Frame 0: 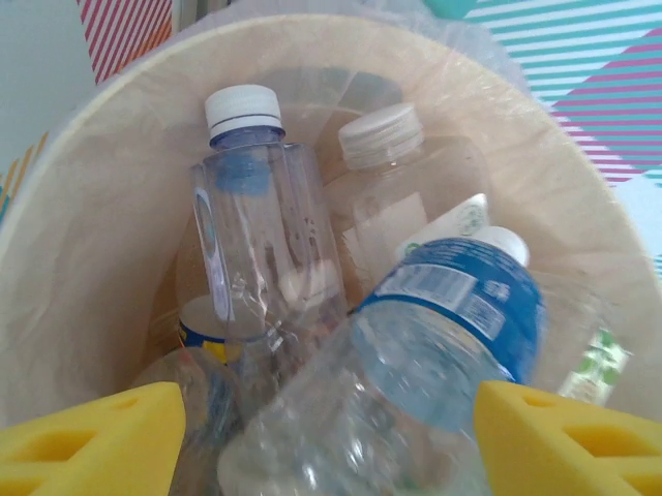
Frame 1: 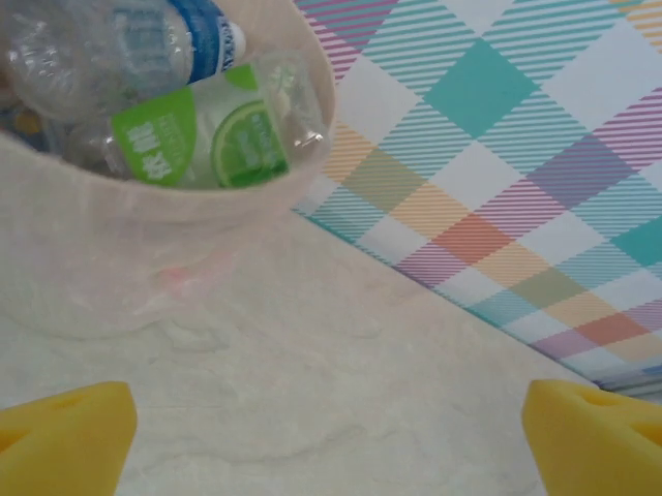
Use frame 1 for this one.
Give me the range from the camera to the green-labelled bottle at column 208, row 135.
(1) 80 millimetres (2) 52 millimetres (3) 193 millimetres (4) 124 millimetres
(3) 193 millimetres
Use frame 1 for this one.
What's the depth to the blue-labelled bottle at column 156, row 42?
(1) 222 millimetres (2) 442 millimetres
(1) 222 millimetres
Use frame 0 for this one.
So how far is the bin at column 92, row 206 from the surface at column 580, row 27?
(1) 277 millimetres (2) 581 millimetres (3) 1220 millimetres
(1) 277 millimetres
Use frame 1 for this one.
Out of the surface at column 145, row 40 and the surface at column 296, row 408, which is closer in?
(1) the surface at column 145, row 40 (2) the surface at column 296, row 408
(1) the surface at column 145, row 40
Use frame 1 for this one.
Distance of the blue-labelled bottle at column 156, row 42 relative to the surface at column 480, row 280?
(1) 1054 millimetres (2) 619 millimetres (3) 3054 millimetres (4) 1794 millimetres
(2) 619 millimetres
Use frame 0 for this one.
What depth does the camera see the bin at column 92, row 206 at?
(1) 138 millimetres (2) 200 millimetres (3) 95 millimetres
(1) 138 millimetres
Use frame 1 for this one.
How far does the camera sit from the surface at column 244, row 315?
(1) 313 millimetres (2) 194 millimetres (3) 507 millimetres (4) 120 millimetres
(3) 507 millimetres
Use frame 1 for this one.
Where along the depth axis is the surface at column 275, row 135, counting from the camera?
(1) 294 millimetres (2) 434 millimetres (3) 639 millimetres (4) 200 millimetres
(4) 200 millimetres
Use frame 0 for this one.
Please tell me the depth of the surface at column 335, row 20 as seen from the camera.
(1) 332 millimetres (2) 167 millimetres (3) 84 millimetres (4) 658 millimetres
(2) 167 millimetres
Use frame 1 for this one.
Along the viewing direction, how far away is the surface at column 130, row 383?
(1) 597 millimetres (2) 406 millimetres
(2) 406 millimetres
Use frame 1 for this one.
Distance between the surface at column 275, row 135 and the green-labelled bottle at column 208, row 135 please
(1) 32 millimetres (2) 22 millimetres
(1) 32 millimetres
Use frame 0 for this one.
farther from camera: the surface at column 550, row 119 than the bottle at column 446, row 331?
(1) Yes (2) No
(1) Yes
